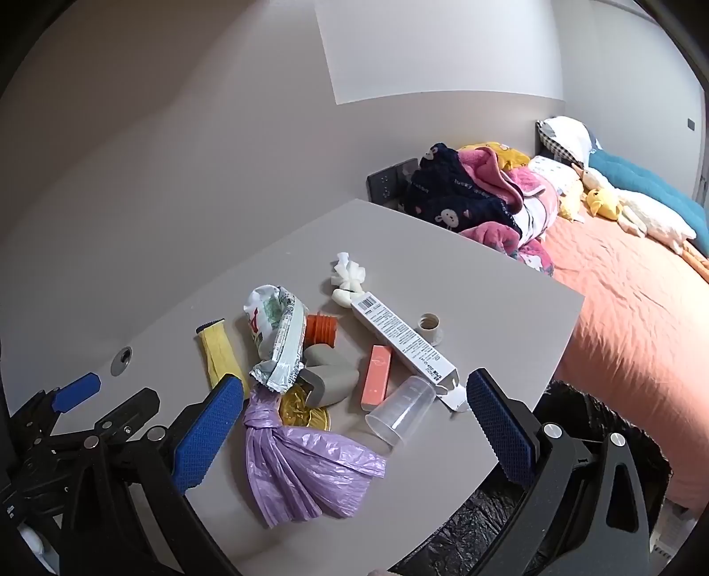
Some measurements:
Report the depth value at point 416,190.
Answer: Roughly 0.586 m.
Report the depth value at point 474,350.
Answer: Roughly 0.268 m.
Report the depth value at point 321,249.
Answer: Roughly 0.456 m.
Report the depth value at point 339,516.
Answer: Roughly 0.174 m.
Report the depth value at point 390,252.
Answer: Roughly 0.415 m.
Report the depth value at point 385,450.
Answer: Roughly 0.214 m.
